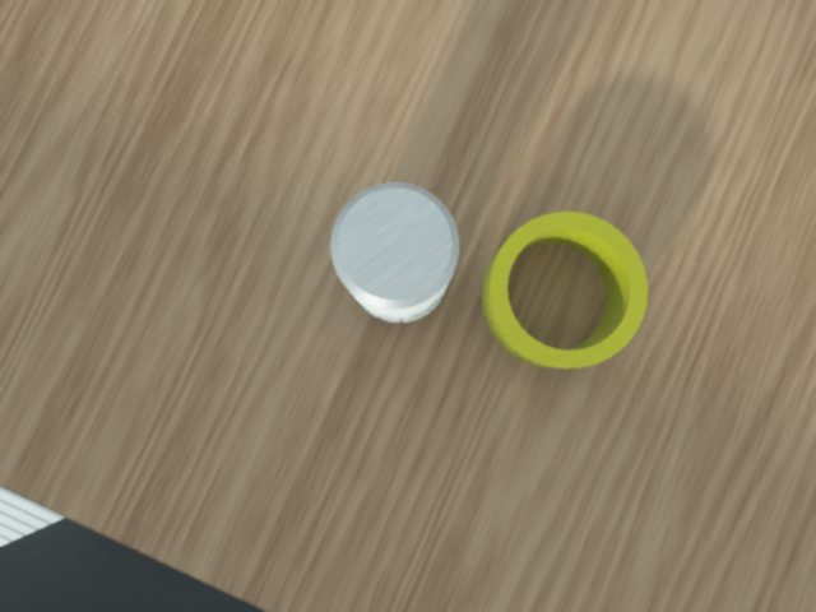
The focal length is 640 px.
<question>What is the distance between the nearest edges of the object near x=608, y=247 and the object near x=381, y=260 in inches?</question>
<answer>1.0 inches</answer>
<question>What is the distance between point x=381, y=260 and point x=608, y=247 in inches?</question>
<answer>6.4 inches</answer>
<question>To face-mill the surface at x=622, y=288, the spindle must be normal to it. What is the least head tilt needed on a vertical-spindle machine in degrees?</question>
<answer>90 deg</answer>
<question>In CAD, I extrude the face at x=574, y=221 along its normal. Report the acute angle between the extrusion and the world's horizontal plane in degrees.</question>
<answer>90 deg</answer>
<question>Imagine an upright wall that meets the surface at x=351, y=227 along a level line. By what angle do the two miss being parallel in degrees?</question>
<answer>90 deg</answer>
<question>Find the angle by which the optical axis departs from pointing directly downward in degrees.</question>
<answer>5 deg</answer>
